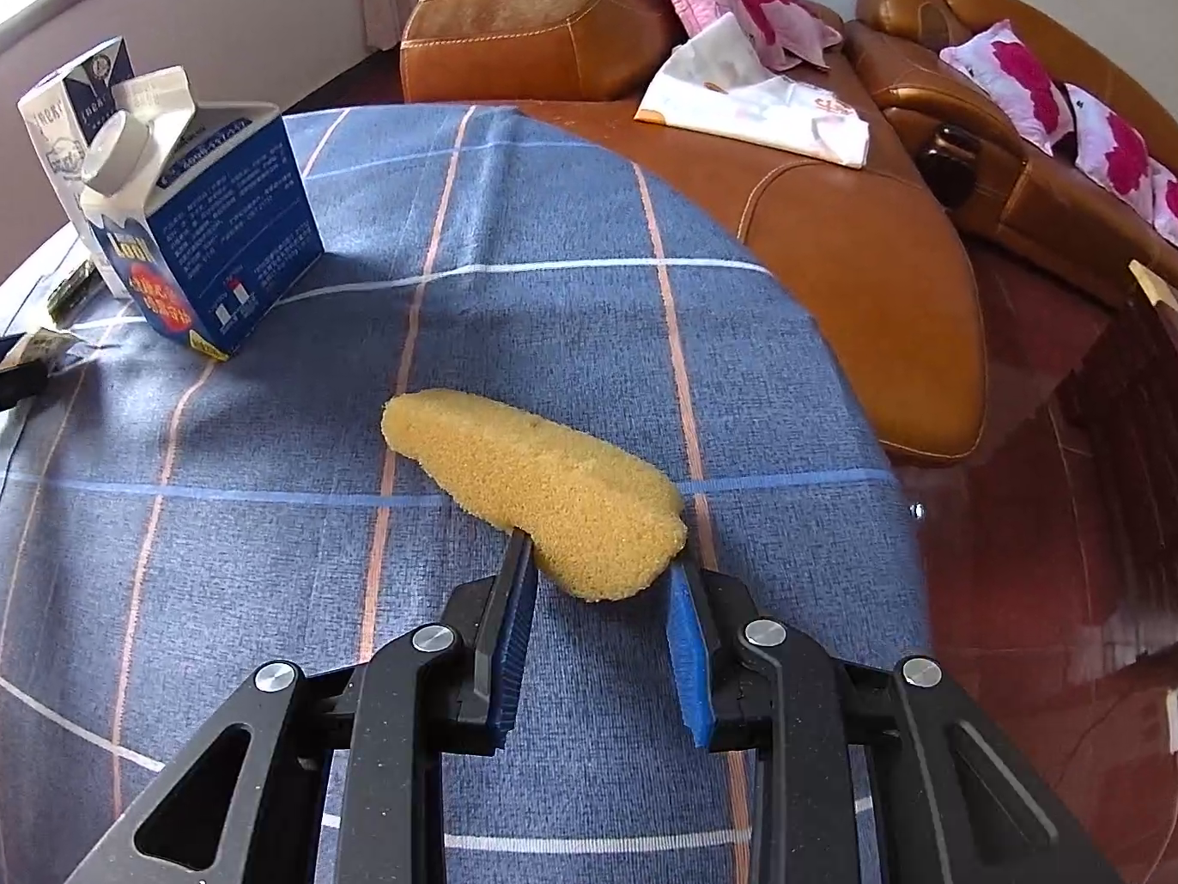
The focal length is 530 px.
Can you tell me which is farther away, the blue checked cloth or the sponge? blue checked cloth
Any idea how wide the sponge is? Give it in cm. No need to be exact. Just the number. 3
